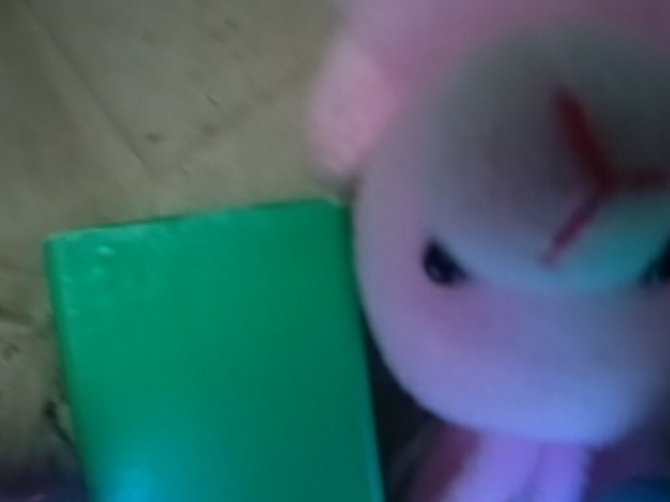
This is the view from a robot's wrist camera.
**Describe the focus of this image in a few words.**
Blurry and soft

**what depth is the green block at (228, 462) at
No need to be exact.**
Approximately 7 cm

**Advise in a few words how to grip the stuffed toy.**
Squeeze gently; it's soft and compressible

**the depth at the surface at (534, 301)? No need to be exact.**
Approximately 7 cm

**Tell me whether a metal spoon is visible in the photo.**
No, there isn't one

